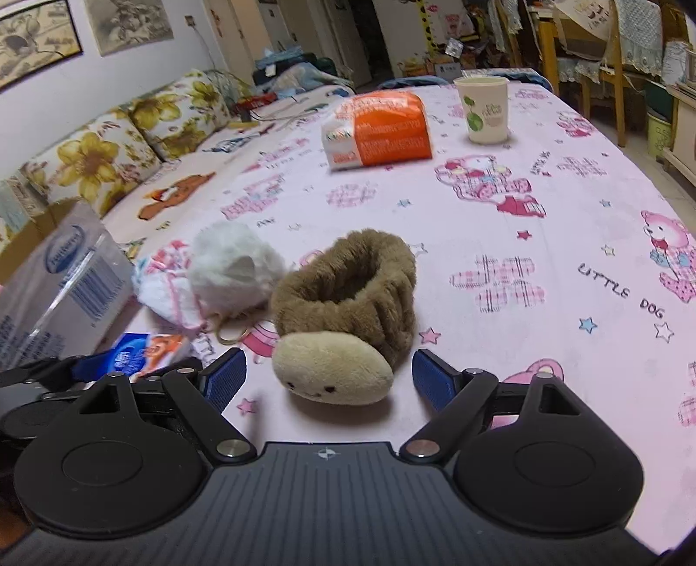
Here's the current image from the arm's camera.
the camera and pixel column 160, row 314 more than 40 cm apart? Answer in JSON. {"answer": false}
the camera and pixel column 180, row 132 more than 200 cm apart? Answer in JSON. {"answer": false}
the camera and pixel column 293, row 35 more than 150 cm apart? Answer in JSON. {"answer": true}
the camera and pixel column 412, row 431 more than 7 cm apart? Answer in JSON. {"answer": true}
